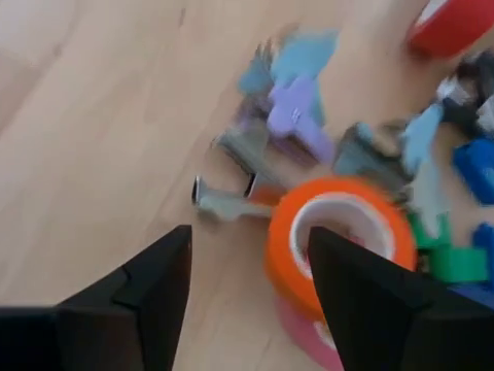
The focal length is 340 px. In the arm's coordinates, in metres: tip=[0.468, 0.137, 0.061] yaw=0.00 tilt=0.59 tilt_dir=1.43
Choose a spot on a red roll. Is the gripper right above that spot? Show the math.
Red roll: pixel (454, 21)
Where the gripper would land: (230, 250)
Offset right in the picture ≈ 0.115 m
Offset up in the picture ≈ 0.118 m
Picture right, in the arm's axes = (cos(yaw), sin(yaw)) = (cos(0.00), sin(0.00)) = (1.000, 0.000)
Picture up, in the arm's axes = (-sin(yaw), cos(yaw)) = (0.000, 1.000)
Move = offset right × picture right + offset up × picture up = 0.115 × (1.000, 0.000) + 0.118 × (0.000, 1.000) = (0.115, 0.118) m
Target = tip + move = (0.468, 0.137) + (0.115, 0.118) = (0.583, 0.255) m
Length of the move = √(0.115² + 0.118²) = 0.165 m
Lined up (within 0.02 m)? 0.165 ≥ 0.02, so no
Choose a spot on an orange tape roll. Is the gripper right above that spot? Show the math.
Orange tape roll: pixel (340, 200)
Where the gripper would land: (230, 250)
Offset right in the picture ≈ 0.044 m
Offset up in the picture ≈ 0.020 m
Picture right, in the arm's axes = (cos(yaw), sin(yaw)) = (cos(0.00), sin(0.00)) = (1.000, 0.000)
Picture up, in the arm's axes = (-sin(yaw), cos(yaw)) = (0.000, 1.000)
Move = offset right × picture right + offset up × picture up = 0.044 × (1.000, 0.000) + 0.020 × (0.000, 1.000) = (0.044, 0.020) m
Target = tip + move = (0.468, 0.137) + (0.044, 0.020) = (0.512, 0.157) m
Length of the move = √(0.044² + 0.020²) = 0.048 m
Lined up (within 0.02 m)? 0.048 ≥ 0.02, so no
